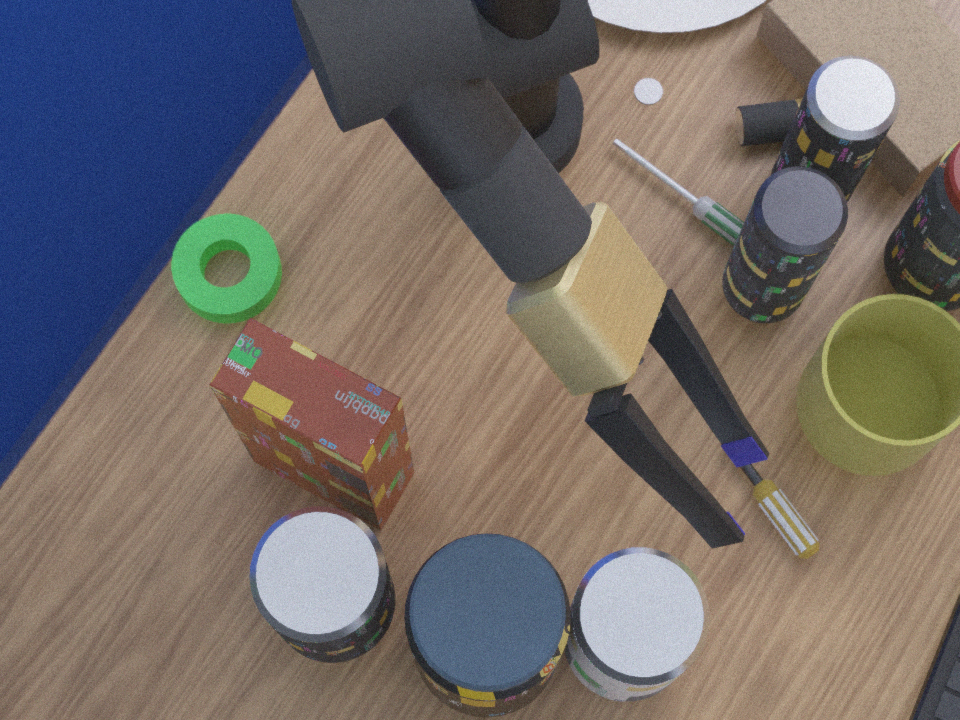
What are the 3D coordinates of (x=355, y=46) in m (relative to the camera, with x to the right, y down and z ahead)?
(-0.054, -0.135, 0.714)

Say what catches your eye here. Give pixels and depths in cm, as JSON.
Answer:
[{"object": "jar", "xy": [487, 624], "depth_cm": 85.1}, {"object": "coin", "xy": [648, 91], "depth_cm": 109.1}]

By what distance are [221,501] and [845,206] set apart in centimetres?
41.1

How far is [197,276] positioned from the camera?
103.6 cm

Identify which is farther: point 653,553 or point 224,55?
point 224,55

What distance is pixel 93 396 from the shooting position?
40.70 inches

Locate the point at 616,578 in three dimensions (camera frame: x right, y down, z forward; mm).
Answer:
(73, 117, 891)

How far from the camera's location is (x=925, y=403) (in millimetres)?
1029

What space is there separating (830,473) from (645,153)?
0.783 ft

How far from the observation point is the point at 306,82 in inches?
43.10

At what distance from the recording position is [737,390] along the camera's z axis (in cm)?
103.5

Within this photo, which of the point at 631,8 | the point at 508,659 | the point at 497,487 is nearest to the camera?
the point at 508,659

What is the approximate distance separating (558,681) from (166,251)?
43.73 inches

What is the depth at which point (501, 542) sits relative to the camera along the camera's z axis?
0.863 m

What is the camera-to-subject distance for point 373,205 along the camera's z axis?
1.070 metres

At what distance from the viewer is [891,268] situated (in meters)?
1.038

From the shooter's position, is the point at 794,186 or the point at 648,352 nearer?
the point at 794,186

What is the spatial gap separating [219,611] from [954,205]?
488mm
